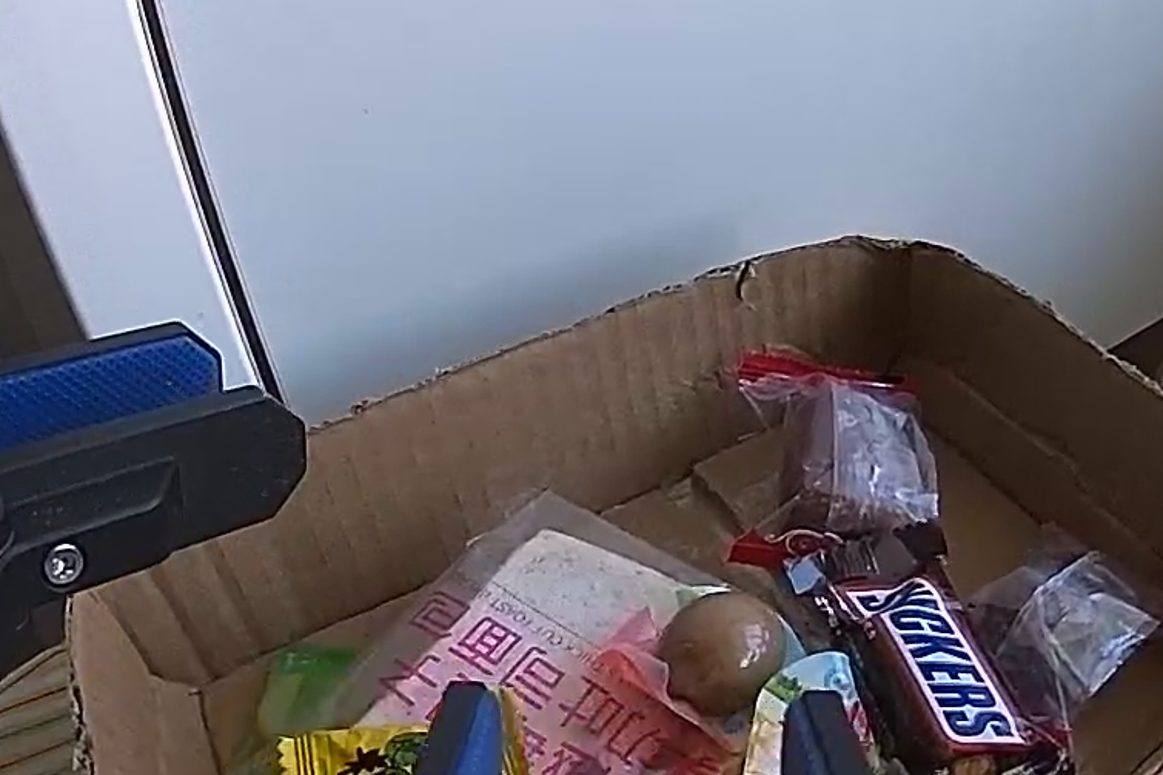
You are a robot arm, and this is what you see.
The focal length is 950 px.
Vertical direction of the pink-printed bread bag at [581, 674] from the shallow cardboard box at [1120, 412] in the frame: down
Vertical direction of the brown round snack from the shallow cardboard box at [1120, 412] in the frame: down
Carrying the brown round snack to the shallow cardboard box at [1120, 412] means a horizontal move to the right in the frame.
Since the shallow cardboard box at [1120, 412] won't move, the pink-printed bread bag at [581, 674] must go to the right in the image to meet it.
